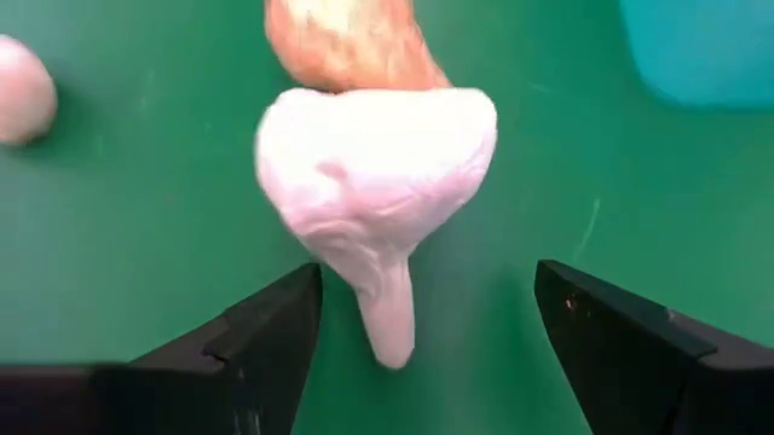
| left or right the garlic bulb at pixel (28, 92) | left |
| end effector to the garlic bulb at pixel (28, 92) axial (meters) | 0.019 |
